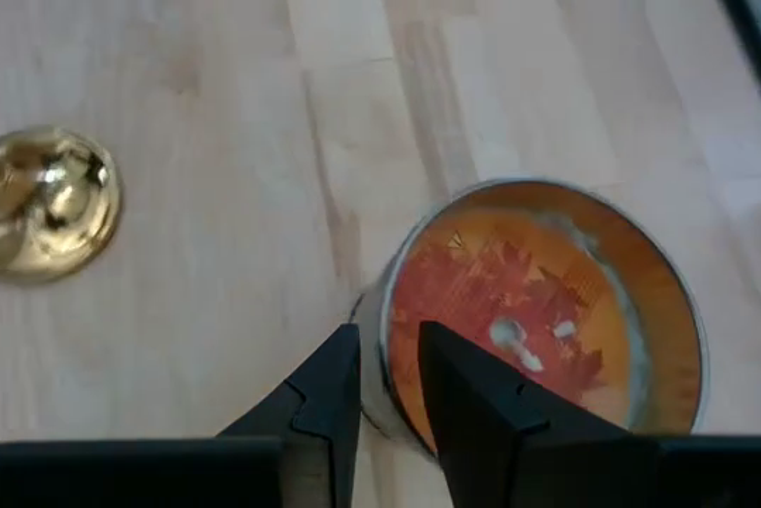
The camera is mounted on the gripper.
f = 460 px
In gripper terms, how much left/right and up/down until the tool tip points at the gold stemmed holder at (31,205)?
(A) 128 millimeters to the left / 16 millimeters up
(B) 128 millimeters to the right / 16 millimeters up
A
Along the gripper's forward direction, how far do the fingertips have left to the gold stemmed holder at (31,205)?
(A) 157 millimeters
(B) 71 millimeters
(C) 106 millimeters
B
